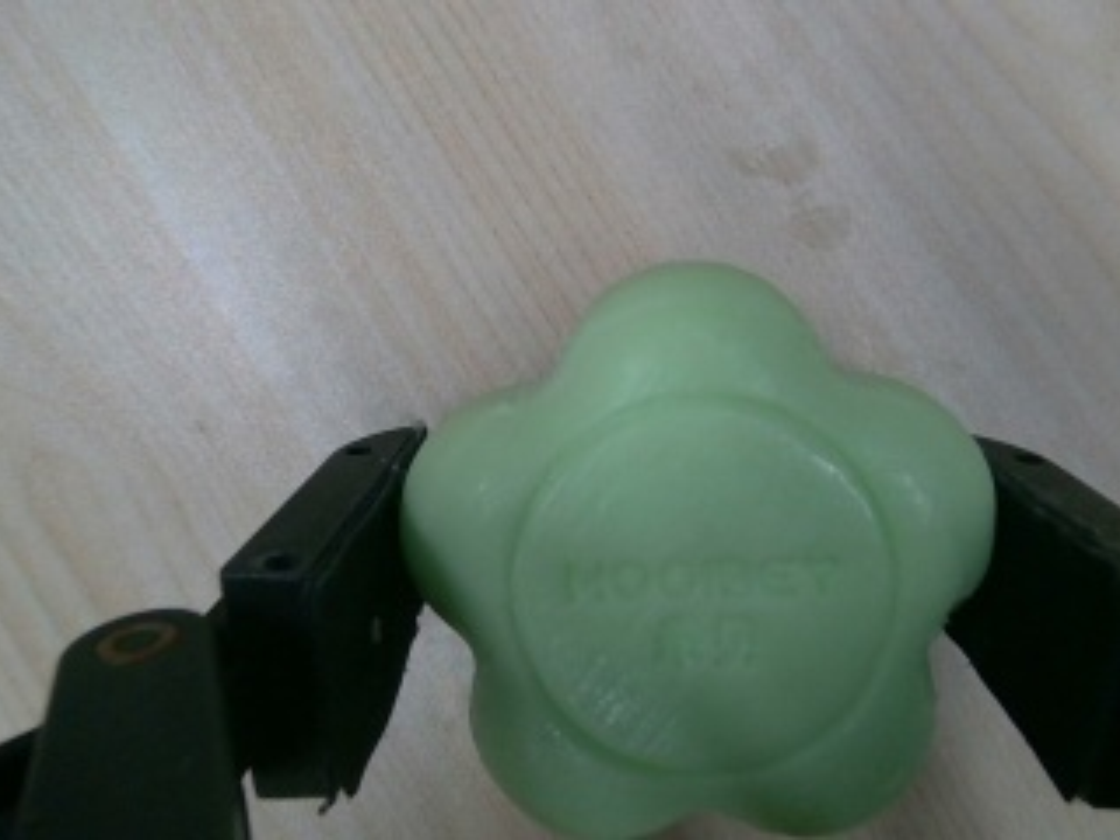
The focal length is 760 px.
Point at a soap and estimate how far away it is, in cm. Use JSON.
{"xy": [694, 516], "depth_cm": 6.3}
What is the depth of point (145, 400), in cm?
11.0
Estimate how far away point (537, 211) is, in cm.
11.0
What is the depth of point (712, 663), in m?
0.06
